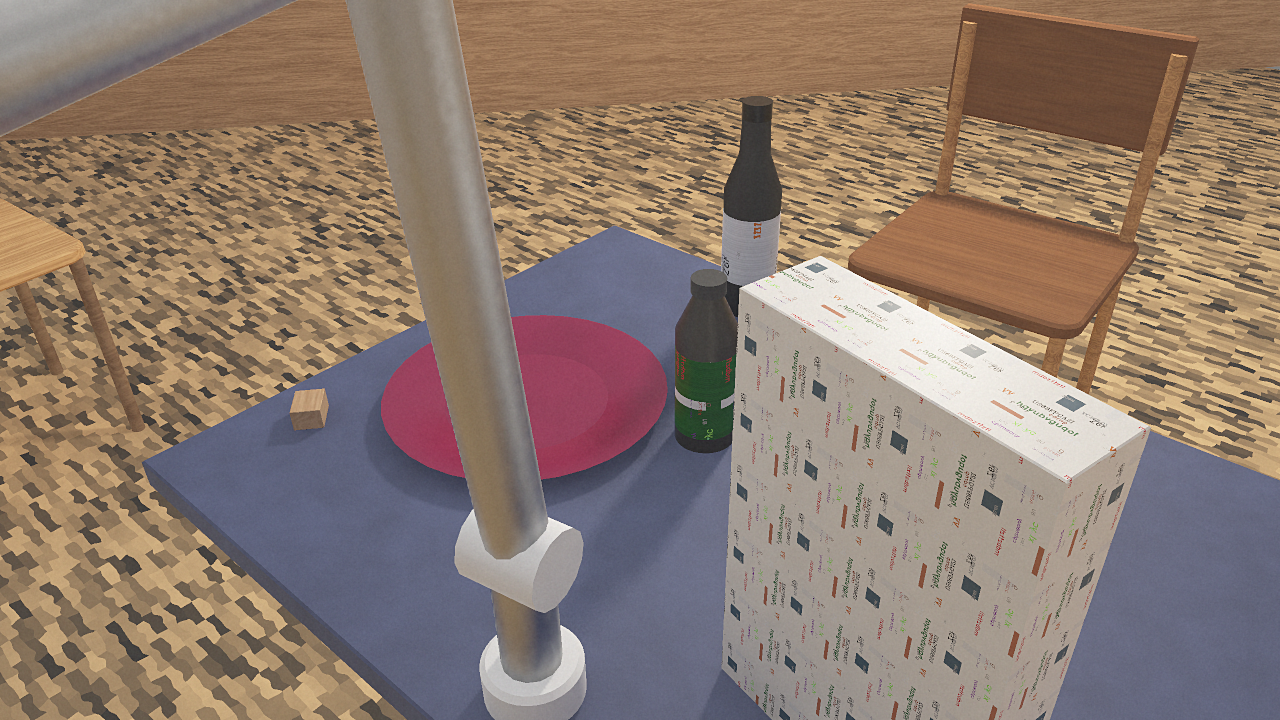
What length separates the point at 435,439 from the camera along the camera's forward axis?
87.5cm

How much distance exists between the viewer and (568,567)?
0.587 meters

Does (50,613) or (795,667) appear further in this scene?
(50,613)

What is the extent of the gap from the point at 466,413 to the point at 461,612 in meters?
0.281

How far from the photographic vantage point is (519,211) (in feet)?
10.295

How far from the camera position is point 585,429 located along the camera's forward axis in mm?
894

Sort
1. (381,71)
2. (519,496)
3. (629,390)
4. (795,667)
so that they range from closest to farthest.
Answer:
(381,71) < (519,496) < (795,667) < (629,390)

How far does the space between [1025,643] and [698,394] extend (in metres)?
0.431

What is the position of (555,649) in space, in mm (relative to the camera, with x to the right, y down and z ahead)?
(-54, 185, 623)

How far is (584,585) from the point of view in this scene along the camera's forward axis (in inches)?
29.16

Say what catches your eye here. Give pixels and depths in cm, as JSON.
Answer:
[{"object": "box", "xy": [907, 510], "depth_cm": 45.9}]

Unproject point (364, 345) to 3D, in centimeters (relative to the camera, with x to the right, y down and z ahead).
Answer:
(-70.2, -3.7, 248.8)

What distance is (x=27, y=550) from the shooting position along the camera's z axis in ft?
6.210

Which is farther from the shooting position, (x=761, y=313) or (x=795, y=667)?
(x=795, y=667)

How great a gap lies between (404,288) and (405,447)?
1947mm

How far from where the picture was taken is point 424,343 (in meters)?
1.028

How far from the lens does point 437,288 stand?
1.462 feet

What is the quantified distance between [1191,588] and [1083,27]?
4.507 feet
